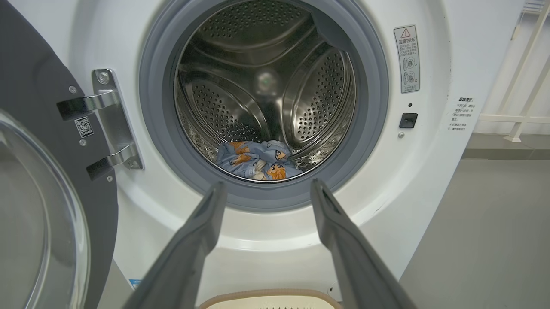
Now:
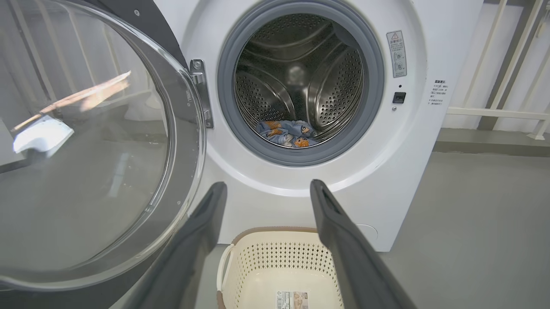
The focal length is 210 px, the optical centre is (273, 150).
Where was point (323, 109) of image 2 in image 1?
[301, 122]
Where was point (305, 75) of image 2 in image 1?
[278, 83]
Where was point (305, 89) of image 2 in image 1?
[278, 100]
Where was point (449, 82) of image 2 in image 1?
[477, 100]
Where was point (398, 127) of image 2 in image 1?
[405, 159]
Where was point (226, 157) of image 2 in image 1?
[168, 206]
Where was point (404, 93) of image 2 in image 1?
[415, 115]
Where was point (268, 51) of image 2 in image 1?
[230, 53]
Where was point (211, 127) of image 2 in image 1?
[140, 167]
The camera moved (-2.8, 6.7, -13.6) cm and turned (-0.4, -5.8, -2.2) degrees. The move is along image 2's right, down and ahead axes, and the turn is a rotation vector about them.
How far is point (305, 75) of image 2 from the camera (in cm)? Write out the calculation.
In image 1: (278, 83)
Lens distortion: small
Corrected for the turn = (278, 83) rotated by (0.4, 5.8, 2.2) degrees = (302, 81)
Shift in y = 81 − 75 = 6 px, too small to triangulate
Depth by eye ≈ 72.0 cm
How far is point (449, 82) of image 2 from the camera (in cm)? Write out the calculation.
In image 1: (477, 100)
Lens distortion: too large to triangulate
Depth by eye ≈ 36.8 cm
